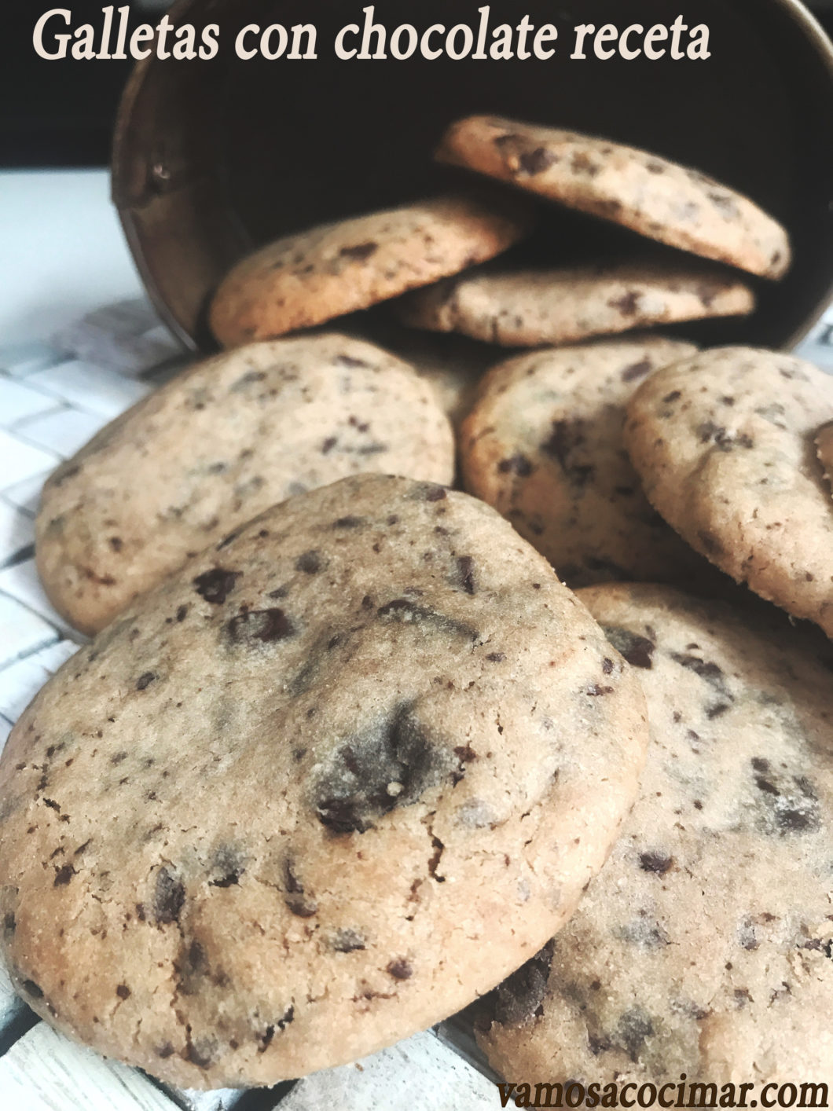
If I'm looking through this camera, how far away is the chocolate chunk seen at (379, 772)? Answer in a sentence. Seen from the camera, the chocolate chunk seen at (379, 772) lies at a depth of 13.9 centimetres.
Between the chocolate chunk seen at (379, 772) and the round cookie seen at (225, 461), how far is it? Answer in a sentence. In the real scene, the round cookie seen at (225, 461) and the chocolate chunk seen at (379, 772) are separated by 8.4 centimetres, point to point.
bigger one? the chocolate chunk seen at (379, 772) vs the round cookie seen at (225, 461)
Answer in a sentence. Measured along its longest side, the larger of the chocolate chunk seen at (379, 772) and the round cookie seen at (225, 461) is the round cookie.
